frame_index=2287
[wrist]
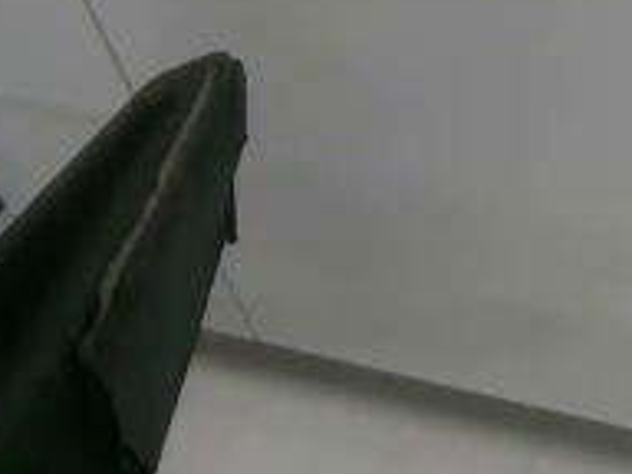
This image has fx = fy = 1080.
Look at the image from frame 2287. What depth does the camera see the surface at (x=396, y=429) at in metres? 0.677 meters.
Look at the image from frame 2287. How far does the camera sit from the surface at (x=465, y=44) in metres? 0.406 meters.
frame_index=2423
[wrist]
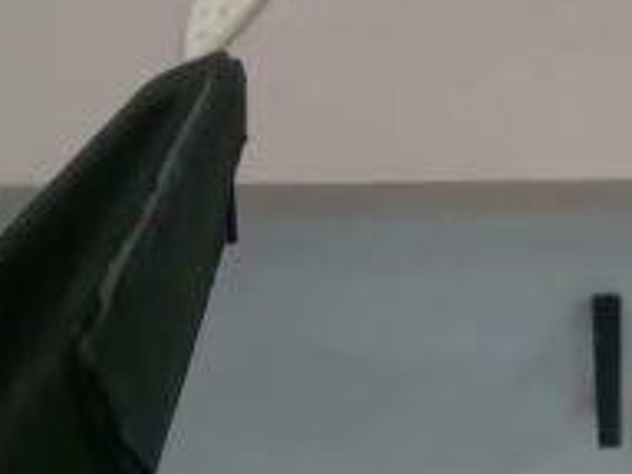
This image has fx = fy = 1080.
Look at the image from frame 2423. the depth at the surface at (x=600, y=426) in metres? 0.483 meters.
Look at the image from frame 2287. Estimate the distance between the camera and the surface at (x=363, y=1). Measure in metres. 0.411 meters.
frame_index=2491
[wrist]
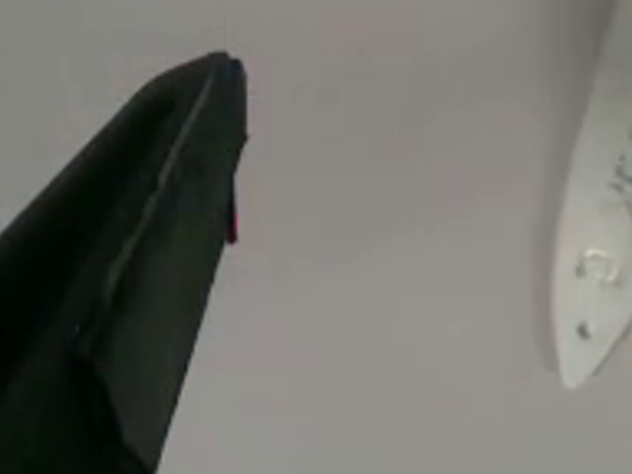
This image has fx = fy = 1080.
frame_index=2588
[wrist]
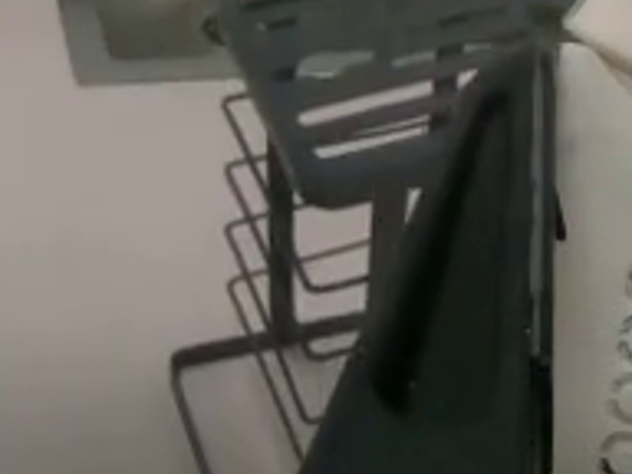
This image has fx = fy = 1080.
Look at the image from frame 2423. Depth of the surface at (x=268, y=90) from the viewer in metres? 0.383 meters.
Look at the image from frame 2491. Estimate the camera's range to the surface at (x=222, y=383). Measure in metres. 0.244 meters.
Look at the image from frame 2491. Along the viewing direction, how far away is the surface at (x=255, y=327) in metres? 0.240 meters.
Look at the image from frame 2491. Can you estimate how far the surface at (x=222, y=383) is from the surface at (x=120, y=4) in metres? 0.083 meters.
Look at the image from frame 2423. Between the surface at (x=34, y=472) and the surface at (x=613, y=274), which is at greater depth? The surface at (x=613, y=274).
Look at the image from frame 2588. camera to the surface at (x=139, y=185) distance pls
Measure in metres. 0.652 meters.
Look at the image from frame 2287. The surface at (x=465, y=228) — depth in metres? 0.504 meters.
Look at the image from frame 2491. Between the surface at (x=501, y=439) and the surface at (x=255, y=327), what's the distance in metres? 0.057 meters.
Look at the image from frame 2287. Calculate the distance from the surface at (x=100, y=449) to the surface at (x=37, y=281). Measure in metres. 0.015 meters.
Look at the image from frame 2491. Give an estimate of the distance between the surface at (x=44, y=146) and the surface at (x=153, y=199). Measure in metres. 0.155 meters.
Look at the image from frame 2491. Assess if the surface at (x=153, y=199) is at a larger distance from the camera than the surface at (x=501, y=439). No.
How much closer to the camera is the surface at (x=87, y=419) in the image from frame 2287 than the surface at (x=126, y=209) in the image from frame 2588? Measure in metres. 0.541 meters.
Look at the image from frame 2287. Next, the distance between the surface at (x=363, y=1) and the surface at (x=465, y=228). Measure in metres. 0.136 meters.
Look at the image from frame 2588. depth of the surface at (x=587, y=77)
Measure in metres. 0.102 meters.
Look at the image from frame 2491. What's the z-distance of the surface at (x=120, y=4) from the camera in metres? 0.241 meters.
